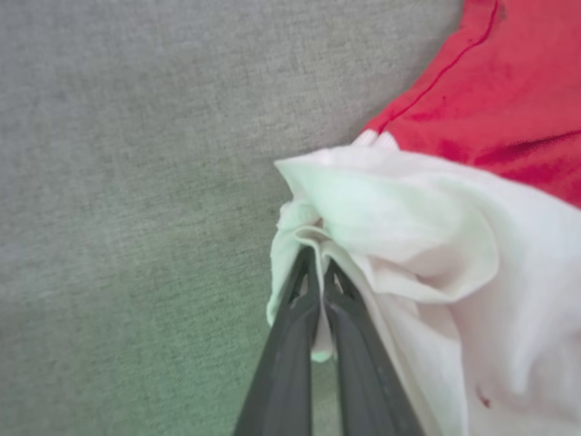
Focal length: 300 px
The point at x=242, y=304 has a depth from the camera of 108 mm.
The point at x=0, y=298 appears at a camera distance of 108 mm.
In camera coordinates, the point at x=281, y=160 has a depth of 109 mm.
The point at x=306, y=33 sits 116 mm from the camera.
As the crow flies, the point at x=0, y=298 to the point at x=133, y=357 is 50 mm.
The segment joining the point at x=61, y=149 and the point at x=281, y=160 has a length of 79 mm.
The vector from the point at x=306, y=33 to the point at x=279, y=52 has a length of 14 mm.
